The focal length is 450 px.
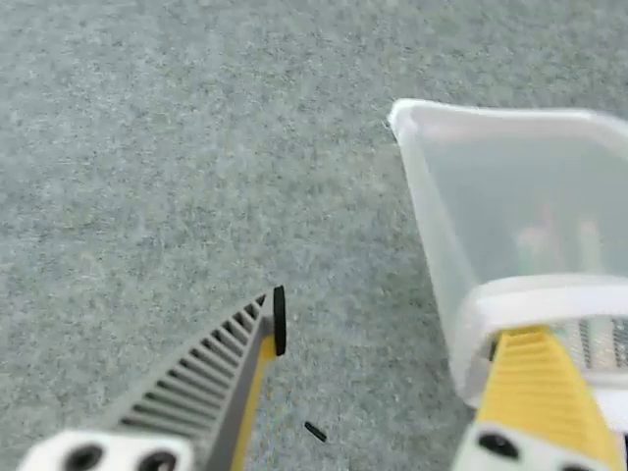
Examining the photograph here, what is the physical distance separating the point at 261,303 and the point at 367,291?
0.136m

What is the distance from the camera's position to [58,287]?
246 millimetres

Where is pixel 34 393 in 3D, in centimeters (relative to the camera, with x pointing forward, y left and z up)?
(22.8, 13.7, -8.4)

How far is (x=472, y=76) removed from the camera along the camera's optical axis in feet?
1.002

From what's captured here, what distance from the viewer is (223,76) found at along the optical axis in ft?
0.976

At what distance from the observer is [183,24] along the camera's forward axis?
1.020 feet

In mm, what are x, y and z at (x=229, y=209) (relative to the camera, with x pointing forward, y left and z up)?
(265, 44, 12)

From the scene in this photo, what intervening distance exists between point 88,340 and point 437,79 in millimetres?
269

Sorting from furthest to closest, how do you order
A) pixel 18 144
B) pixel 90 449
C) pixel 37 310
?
pixel 18 144, pixel 37 310, pixel 90 449

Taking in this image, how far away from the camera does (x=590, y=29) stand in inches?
12.69

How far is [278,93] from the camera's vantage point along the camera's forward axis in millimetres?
295

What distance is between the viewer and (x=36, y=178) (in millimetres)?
268

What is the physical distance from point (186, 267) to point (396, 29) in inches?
8.67

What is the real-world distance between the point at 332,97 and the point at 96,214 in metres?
0.165

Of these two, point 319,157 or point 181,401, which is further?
point 319,157

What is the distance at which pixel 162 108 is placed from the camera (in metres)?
0.287

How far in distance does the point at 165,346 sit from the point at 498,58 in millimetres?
288

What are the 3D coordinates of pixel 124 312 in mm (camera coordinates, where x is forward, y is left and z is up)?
(243, 97, -45)

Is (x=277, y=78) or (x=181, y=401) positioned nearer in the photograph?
(x=181, y=401)

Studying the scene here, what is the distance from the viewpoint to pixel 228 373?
0.095 metres

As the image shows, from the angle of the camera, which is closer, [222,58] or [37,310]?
[37,310]

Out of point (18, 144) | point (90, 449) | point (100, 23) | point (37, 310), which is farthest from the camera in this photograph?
point (100, 23)

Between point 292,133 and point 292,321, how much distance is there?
0.119 m
